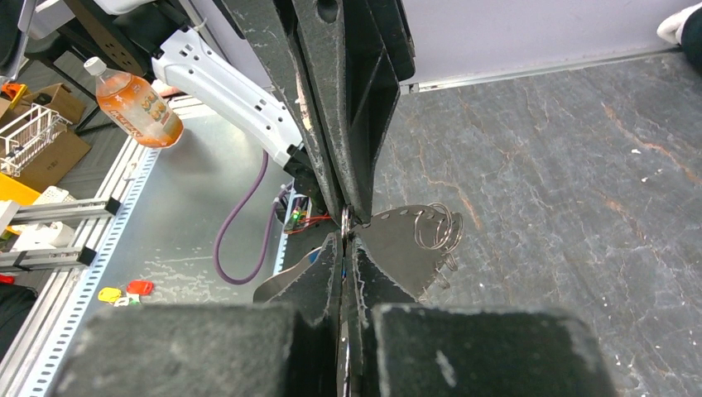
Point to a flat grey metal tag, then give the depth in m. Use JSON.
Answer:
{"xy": [397, 248], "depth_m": 0.484}

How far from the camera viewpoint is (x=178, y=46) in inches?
16.37

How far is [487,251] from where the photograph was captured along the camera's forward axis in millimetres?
466

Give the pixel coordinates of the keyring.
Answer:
(345,222)

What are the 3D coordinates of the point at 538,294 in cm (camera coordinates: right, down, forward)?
(22.5, 11.2, 42.3)

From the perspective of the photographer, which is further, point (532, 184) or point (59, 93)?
point (59, 93)

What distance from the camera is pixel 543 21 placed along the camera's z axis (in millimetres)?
612

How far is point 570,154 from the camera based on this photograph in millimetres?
510

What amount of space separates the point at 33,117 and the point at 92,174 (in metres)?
0.481

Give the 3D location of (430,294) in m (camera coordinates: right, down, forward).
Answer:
(0.103, 0.122, 0.457)

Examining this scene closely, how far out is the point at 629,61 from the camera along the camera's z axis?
0.570 meters

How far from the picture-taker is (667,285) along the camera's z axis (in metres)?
0.392

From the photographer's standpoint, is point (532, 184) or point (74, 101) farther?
point (74, 101)

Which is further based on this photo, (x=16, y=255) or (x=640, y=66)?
(x=16, y=255)

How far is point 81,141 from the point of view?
225.8 centimetres

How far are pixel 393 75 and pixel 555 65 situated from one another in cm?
58.7

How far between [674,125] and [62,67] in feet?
11.586

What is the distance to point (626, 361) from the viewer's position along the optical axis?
36.6cm

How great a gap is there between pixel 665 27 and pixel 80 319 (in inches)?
41.20
